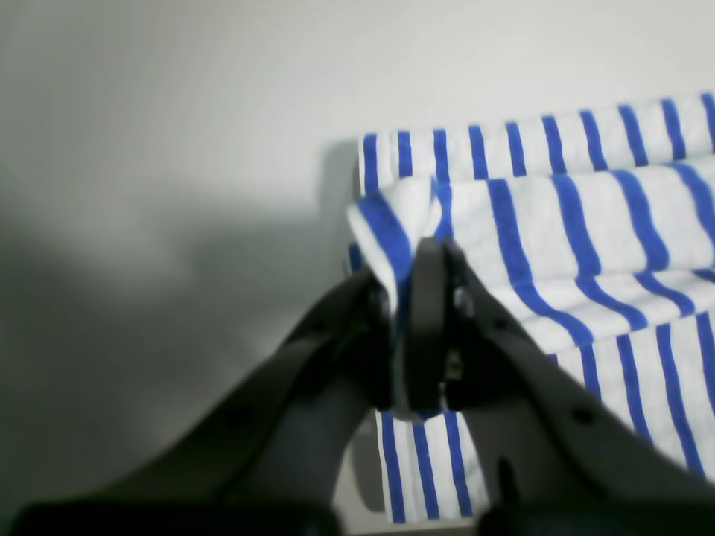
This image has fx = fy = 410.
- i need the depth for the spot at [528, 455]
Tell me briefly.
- Its depth is about 6.4 centimeters.
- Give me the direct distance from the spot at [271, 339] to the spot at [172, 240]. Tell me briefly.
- Looks like 7.4 centimeters.
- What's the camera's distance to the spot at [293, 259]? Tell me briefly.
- Estimated at 22.0 centimeters.
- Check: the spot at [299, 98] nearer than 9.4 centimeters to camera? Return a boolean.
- False
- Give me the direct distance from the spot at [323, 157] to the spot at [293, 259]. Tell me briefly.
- Around 5.5 centimeters, point to point.
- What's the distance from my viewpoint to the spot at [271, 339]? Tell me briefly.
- The camera is 22.2 centimeters from the spot at [271, 339].
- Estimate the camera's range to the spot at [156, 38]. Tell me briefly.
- It's roughly 21.9 centimeters from the lens.
